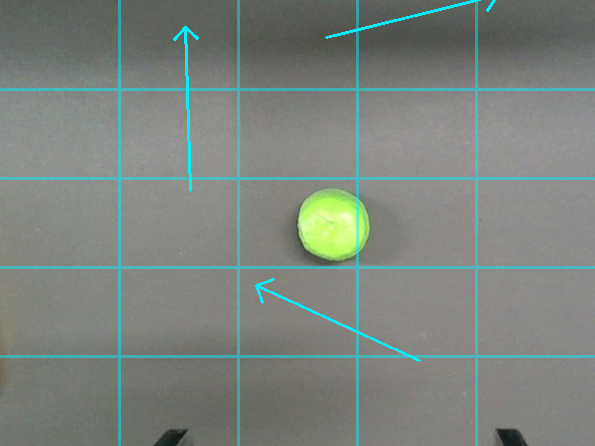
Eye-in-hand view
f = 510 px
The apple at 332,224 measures 7.2 centimeters across.
